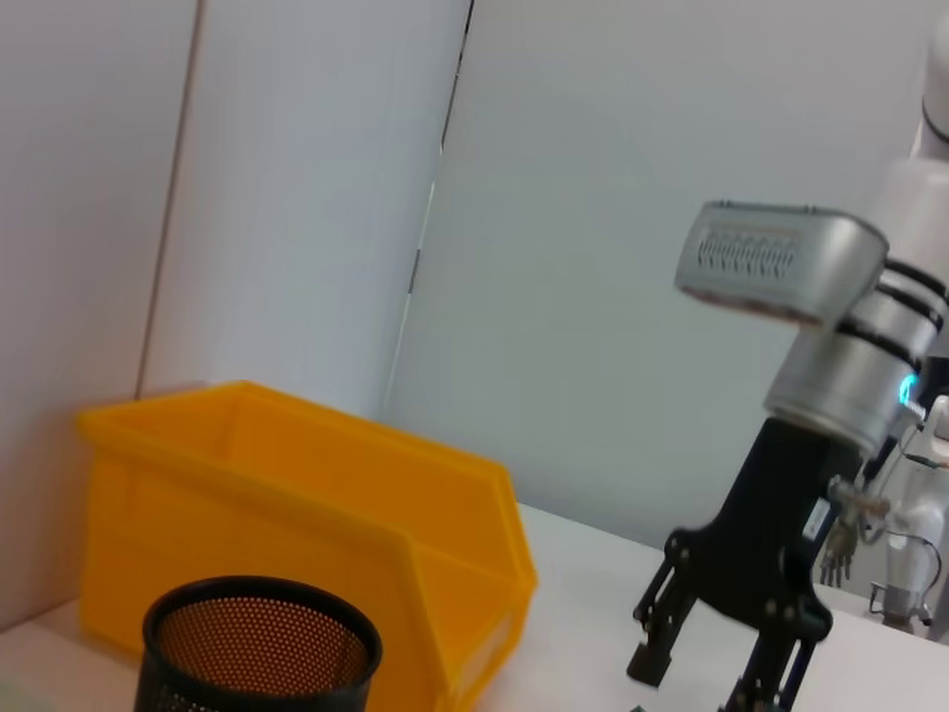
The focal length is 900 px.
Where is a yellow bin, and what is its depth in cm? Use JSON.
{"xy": [239, 478], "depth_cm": 41.7}
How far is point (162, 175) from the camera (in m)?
0.481
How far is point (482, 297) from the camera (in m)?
0.862
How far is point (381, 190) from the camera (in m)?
0.754
